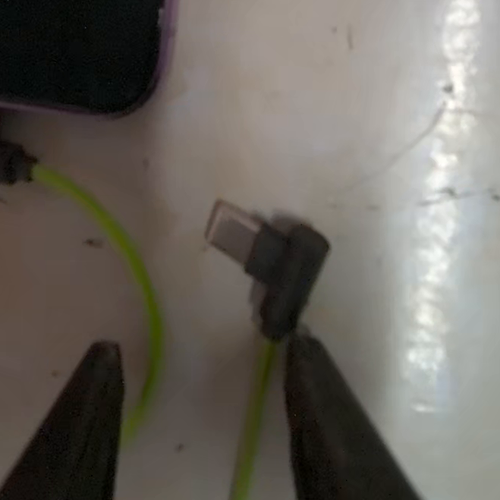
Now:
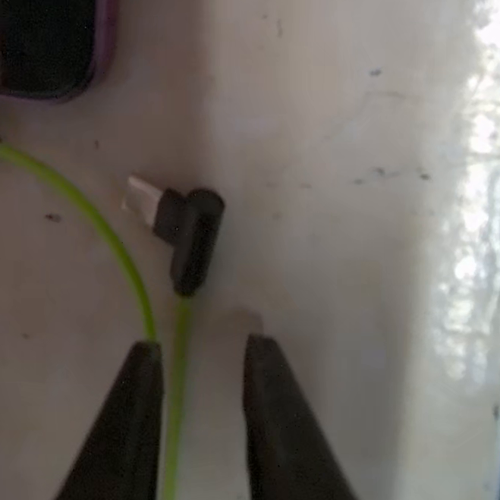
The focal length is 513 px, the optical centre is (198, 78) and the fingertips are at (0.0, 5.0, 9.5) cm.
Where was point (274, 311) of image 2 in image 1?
[337, 339]
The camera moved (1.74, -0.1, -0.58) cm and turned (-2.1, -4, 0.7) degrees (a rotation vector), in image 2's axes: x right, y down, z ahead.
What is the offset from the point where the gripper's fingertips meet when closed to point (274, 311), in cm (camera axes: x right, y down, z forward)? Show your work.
In image 1: (337, 339)
Lens distortion: small
Without the rotation = (337, 339) rotated by (2.1, 4, -0.7) degrees = (376, 319)
Parallax in x = 376 − 274 = 102 px
Pixels from centre = 376 − 198 = 178 px
Depth = (focal length × move right − pixels from centre × move ahead) / parallax = (513 × 1.74 − 178 × (-0.58)) / 102 = (892.62 − (-103.24)) / 102 = 995.86 / 102 = 9.8 cm
Right of the camera ≈ 1.4 cm
Down from the camera ≈ 4.1 cm
Offset = (right, down, depth) − fingertips = (1.4, 4.1, 9.8) − (0.0, 5.0, 9.5) = (1.4, -0.9, 0.3) cm
Would the fingertips close on that exact spot? maybe
